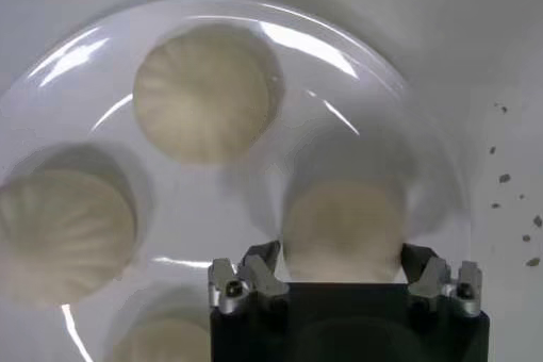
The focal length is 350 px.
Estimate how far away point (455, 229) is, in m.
0.234
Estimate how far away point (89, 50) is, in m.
0.212
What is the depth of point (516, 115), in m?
0.253
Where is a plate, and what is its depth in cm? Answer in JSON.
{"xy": [351, 130], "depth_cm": 23.5}
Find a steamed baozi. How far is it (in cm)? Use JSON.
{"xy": [55, 224], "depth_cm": 18.3}
